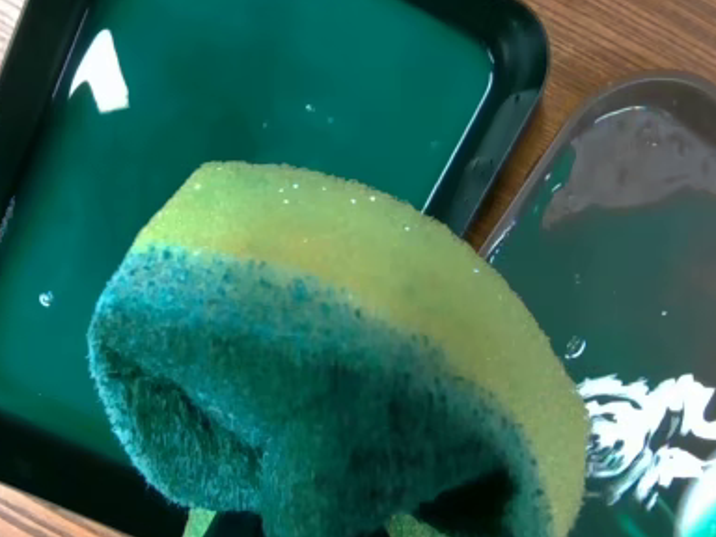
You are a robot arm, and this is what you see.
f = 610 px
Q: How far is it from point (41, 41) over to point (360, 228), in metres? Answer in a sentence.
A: Point (41, 41) and point (360, 228) are 0.212 m apart.
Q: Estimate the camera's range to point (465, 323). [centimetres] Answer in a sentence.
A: The distance from the camera to point (465, 323) is 7.6 cm.
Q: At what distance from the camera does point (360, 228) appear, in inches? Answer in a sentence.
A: The z-distance from the camera to point (360, 228) is 3.0 in.
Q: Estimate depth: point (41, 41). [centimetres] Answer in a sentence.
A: The camera is separated from point (41, 41) by 22.8 cm.
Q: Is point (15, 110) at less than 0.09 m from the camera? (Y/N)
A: N.
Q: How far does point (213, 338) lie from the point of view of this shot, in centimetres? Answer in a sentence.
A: The range from the camera to point (213, 338) is 7.2 cm.
